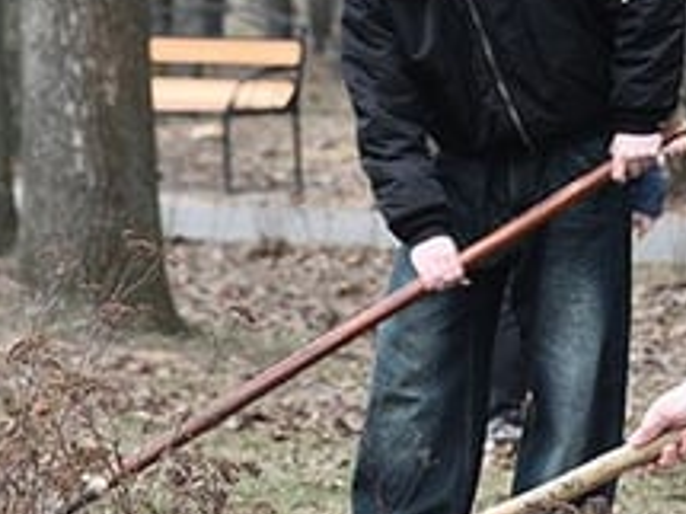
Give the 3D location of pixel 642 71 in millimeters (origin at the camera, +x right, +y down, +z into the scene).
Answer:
(596, -368, 7109)

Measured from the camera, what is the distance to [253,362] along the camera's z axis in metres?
12.8

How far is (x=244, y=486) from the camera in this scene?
31.0 feet

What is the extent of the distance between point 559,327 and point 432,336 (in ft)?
0.91

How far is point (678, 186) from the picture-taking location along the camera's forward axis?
17.6 m

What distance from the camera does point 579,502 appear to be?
5.87m

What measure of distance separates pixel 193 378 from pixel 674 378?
5.48 feet

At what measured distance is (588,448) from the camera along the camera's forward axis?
721 cm

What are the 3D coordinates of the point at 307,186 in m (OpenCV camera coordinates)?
(-0.21, -0.43, 22.00)

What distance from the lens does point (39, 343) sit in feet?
19.5

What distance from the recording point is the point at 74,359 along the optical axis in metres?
10.1

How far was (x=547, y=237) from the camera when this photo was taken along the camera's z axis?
7193mm

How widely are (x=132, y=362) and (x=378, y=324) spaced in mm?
5393

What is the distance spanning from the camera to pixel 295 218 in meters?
19.4

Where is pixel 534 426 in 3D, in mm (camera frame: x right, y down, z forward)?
(388, 343, 7260)
